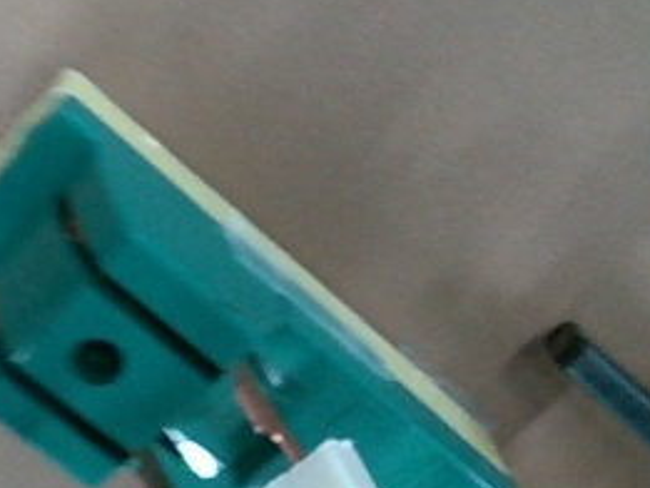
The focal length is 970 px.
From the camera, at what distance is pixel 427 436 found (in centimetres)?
17.5

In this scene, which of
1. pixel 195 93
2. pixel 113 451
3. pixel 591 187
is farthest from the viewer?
pixel 591 187

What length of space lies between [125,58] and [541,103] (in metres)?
0.077

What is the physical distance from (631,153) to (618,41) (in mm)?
22

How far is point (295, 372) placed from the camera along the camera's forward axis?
0.164 m

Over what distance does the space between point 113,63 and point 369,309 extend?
0.232 ft

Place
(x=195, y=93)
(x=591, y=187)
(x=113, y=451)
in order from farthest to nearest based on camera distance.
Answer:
1. (x=591, y=187)
2. (x=195, y=93)
3. (x=113, y=451)

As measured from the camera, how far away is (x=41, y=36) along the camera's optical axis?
16.8cm

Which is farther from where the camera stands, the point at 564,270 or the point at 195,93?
the point at 564,270

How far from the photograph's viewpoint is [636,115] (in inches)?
7.60

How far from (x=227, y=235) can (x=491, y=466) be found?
0.069m

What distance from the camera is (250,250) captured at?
0.562 ft

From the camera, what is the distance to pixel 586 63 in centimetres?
18.7

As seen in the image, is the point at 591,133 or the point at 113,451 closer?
the point at 113,451

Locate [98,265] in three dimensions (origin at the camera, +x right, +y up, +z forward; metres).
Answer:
(-0.033, -0.003, 0.139)

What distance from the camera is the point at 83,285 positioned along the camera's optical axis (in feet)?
0.447

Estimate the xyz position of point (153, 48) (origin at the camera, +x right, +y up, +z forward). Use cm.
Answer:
(-3.1, 3.5, 17.2)

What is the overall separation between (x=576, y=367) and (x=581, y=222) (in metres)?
0.028

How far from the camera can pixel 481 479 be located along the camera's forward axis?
0.180 meters

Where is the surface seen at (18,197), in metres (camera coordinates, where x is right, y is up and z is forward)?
(-0.050, 0.008, 0.154)

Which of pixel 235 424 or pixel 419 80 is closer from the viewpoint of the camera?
pixel 235 424

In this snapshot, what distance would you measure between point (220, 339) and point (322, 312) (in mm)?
37

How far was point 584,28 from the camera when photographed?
18.5cm
